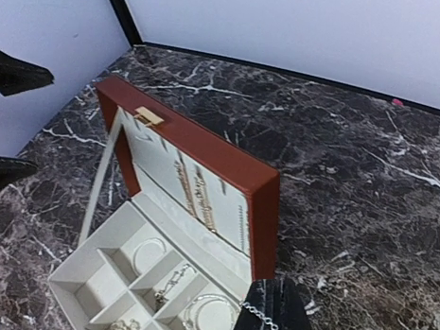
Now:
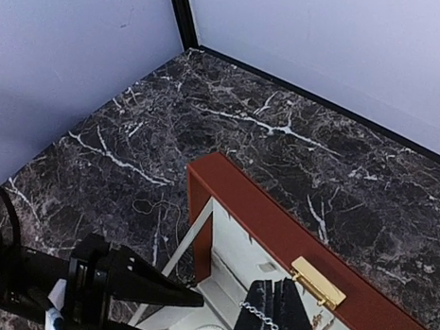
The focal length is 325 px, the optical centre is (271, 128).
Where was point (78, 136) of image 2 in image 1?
[50, 130]
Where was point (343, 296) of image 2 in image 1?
[162, 120]
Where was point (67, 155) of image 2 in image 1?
[42, 145]
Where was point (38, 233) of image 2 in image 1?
[23, 206]
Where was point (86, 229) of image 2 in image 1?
[59, 193]
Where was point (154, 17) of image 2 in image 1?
[101, 24]
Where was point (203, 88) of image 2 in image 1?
[145, 72]
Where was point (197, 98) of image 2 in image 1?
[140, 80]
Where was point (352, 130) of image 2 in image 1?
[263, 76]
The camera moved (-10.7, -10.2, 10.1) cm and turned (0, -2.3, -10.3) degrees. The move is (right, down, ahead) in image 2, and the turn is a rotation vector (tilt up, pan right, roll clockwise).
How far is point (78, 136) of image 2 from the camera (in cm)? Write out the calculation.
In image 1: (50, 130)
Lens distortion: too large to triangulate
Depth: about 56.0 cm
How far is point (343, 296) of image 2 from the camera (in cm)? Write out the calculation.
In image 1: (162, 120)
Lens distortion: too large to triangulate
Depth: about 14.1 cm
